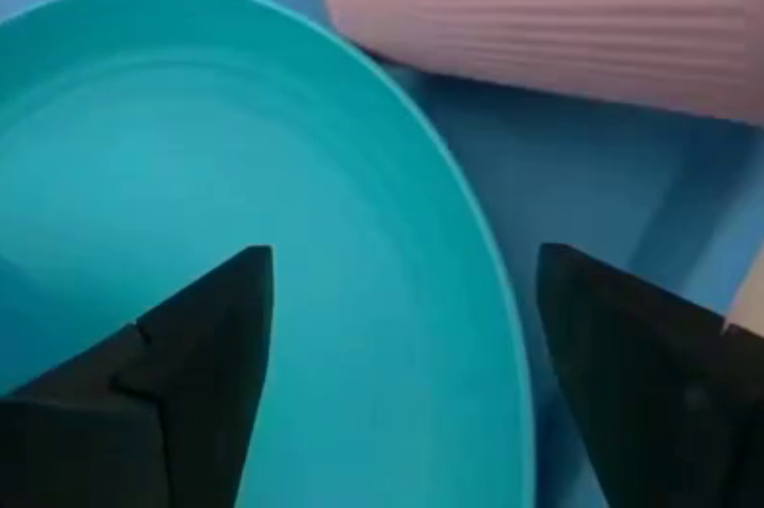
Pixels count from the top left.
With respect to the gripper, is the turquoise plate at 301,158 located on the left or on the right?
left
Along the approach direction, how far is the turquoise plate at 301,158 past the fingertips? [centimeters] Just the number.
9.2
